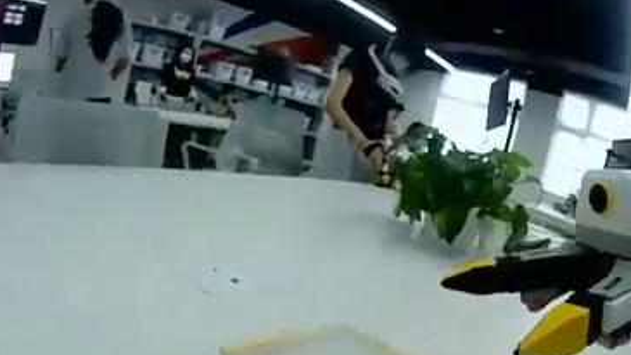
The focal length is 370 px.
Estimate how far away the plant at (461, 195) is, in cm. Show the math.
Actual size ≈ 21.0 cm
Edge pixels: (449, 241), (474, 153)
Apparent size = √((474 − 449)² + (241 − 153)²) = 91 px
Distance = focal length × actual size / apparent size = 370 × 21.0 / 91 = 85.4 cm
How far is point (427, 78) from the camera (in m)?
6.060
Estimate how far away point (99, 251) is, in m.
0.408
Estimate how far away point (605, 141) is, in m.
4.418
